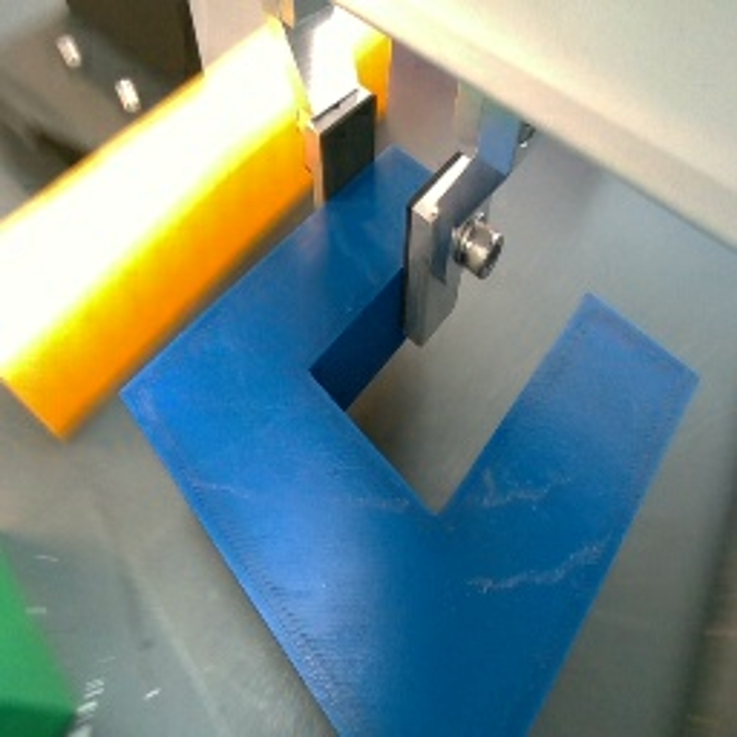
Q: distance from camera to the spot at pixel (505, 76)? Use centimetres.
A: 6.8 cm
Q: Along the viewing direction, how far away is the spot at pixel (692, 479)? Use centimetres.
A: 16.2 cm
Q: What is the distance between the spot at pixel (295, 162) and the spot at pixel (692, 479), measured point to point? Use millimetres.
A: 185 mm
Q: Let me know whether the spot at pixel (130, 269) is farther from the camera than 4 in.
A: yes
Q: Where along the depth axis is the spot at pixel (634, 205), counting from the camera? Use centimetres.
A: 22.1 cm
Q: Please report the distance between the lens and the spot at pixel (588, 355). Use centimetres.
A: 11.6 cm
